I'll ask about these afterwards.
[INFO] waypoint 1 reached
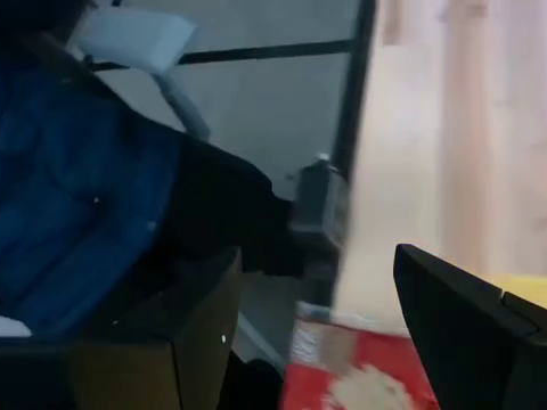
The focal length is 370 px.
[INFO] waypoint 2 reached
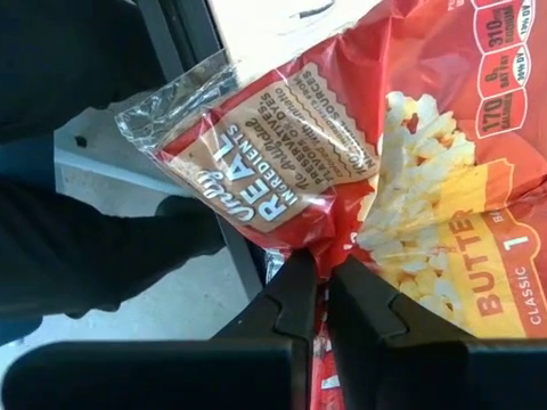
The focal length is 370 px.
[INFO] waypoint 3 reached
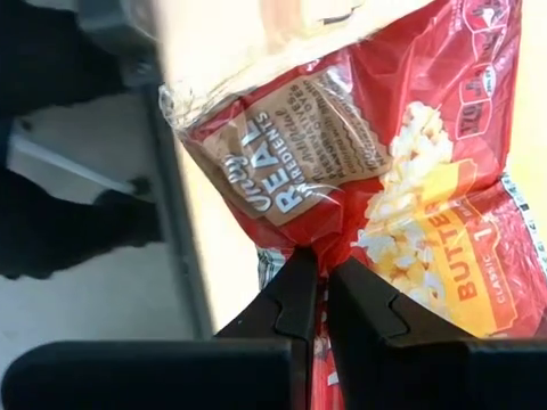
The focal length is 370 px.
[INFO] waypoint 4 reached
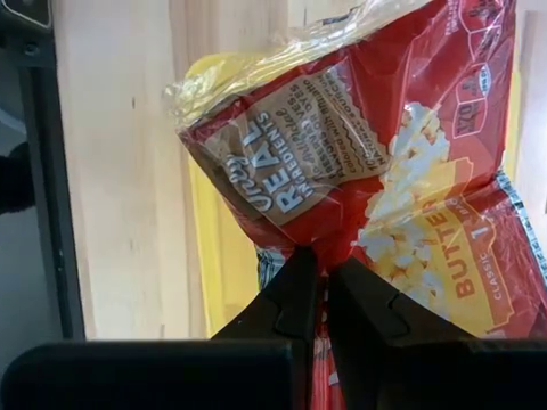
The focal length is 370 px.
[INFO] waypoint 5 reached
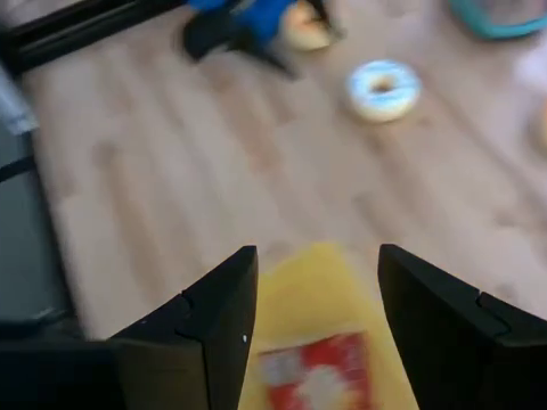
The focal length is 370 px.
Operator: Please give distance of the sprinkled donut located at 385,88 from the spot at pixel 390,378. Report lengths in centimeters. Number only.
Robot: 32.5
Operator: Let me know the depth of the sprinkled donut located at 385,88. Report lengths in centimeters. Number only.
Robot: 44.8
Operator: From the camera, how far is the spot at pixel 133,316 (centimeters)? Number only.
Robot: 39.9
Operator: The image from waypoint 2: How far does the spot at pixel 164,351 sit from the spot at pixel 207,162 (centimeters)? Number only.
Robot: 6.1
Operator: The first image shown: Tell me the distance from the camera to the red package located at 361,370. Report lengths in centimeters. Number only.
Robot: 23.2
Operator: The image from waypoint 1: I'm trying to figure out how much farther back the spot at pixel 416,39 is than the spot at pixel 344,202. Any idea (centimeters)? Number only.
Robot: 6.0
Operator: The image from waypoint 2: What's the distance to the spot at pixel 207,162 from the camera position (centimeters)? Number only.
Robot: 9.0
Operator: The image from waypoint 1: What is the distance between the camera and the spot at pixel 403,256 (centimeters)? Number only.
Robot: 9.8
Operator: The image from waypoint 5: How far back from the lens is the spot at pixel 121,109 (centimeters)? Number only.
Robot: 51.2
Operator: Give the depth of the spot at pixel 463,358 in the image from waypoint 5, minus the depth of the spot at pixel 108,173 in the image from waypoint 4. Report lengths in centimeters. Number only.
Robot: -18.0
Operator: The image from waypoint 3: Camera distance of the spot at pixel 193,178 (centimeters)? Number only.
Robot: 24.7
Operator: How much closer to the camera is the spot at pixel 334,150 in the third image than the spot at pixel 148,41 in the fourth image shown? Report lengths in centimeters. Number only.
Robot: 14.0
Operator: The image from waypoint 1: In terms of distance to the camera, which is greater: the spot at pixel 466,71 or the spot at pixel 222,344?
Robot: spot at pixel 466,71
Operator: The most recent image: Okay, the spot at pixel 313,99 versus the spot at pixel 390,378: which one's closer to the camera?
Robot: spot at pixel 390,378
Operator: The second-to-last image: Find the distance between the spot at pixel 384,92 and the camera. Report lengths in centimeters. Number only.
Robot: 9.0
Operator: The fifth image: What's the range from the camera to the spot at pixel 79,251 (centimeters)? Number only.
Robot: 43.7
